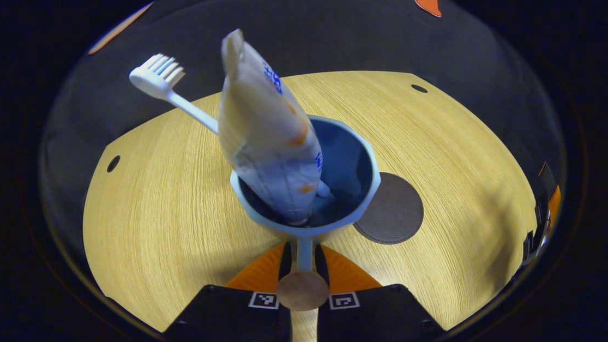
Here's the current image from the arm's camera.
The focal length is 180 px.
1. Can you tell me which is farther away, the spot at pixel (201, 90) or the spot at pixel (239, 283)?
(A) the spot at pixel (239, 283) (B) the spot at pixel (201, 90)
(B) the spot at pixel (201, 90)
2. Depth to the spot at pixel (235, 284), please.
(A) 164 mm (B) 356 mm (C) 75 mm
(C) 75 mm
3. What's the distance to the spot at pixel (211, 70) from the camera position?
(A) 342 mm (B) 201 mm (C) 582 mm
(A) 342 mm
4. Give me the direct distance from the spot at pixel (265, 273) to the spot at pixel (239, 283). Report lengths in millimetres.
20 mm
5. At what distance from the camera does the spot at pixel (265, 273) appear?
(A) 650 mm (B) 338 mm (C) 176 mm (D) 92 mm
(D) 92 mm
6. What distance is there between the spot at pixel (201, 90) and the spot at pixel (235, 284)?
(A) 526 mm (B) 888 mm
(A) 526 mm
7. What distance is there between the spot at pixel (396, 292) and the spot at pixel (211, 70)?
(A) 280 mm (B) 556 mm (C) 1106 mm
(B) 556 mm
